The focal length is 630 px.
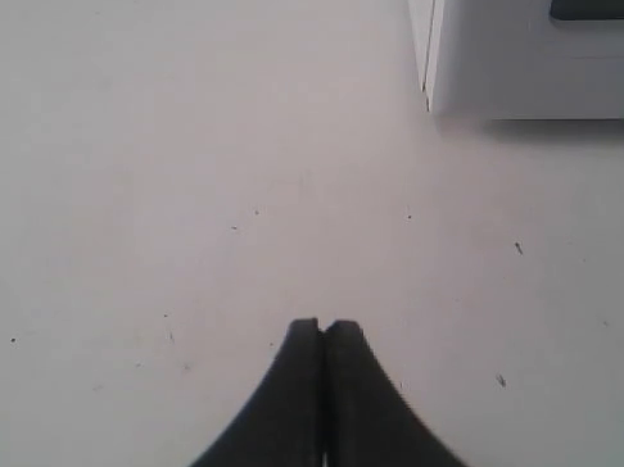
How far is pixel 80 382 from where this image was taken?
0.838 feet

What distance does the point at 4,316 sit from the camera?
28.1 cm

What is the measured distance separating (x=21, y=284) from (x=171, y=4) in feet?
0.984

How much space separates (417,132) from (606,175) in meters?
0.105

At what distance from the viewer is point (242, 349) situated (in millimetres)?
264

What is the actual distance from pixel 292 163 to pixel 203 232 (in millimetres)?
70

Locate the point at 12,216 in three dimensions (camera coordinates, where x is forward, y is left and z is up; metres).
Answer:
(0.328, 0.154, 0.009)

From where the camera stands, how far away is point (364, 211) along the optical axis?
1.063 feet

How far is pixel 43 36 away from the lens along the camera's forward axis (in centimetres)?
47.3

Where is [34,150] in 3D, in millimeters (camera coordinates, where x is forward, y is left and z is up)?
(369, 161, 48)

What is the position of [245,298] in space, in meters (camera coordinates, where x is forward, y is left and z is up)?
(0.284, 0.030, -0.029)

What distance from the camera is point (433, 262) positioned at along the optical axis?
0.977 feet

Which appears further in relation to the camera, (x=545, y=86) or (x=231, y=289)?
(x=545, y=86)

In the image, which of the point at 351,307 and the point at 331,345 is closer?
the point at 331,345

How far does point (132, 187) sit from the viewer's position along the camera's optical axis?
0.342m

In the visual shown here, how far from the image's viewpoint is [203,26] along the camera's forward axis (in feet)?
1.573

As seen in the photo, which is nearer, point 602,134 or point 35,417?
point 35,417

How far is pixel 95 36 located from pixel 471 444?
39.3 centimetres

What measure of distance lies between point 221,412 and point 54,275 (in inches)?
4.39

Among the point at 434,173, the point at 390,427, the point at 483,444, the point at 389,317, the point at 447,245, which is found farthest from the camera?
the point at 434,173

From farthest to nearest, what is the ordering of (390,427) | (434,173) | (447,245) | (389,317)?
(434,173) → (447,245) → (389,317) → (390,427)

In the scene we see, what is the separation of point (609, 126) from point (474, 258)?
14.3 cm

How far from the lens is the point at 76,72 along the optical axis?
43.4cm
